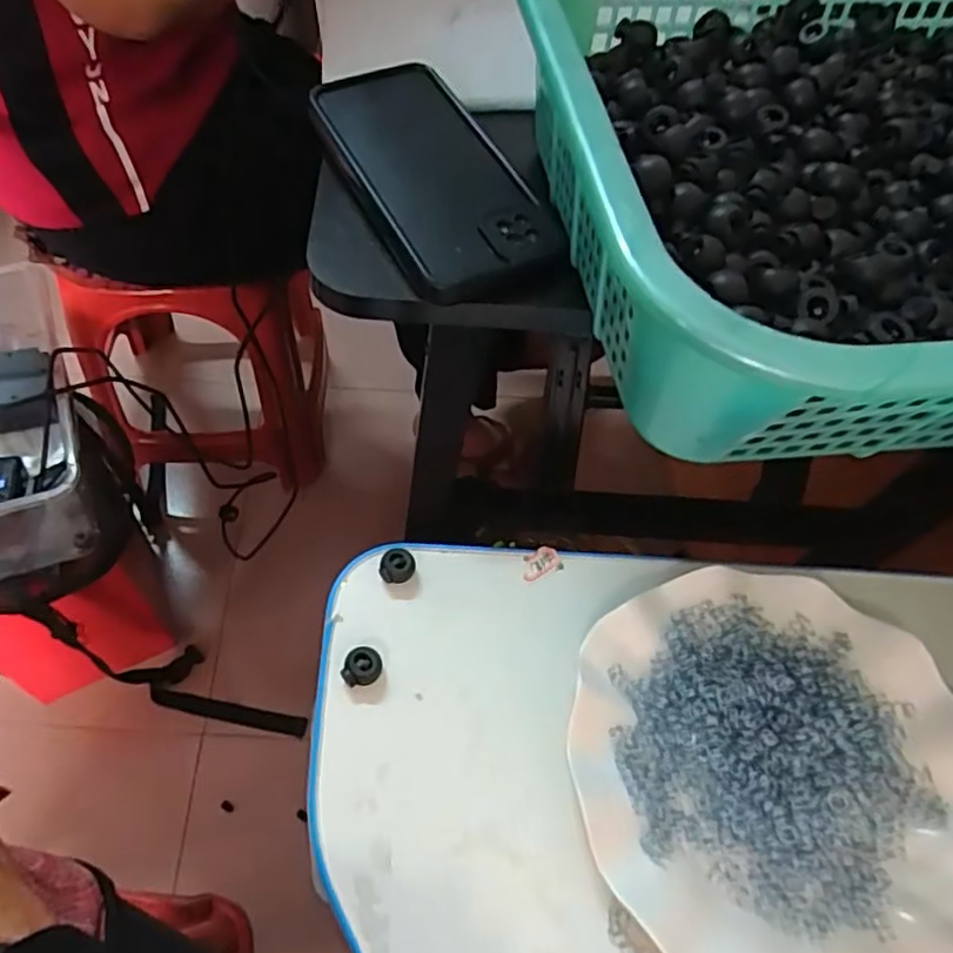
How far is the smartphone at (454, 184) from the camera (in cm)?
37.0
